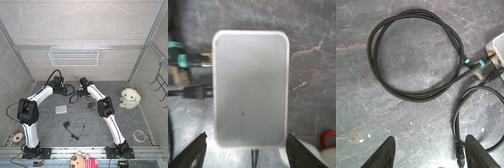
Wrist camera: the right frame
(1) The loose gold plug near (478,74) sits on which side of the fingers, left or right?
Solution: right
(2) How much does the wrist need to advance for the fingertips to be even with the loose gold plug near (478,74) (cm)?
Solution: 12.6 centimeters
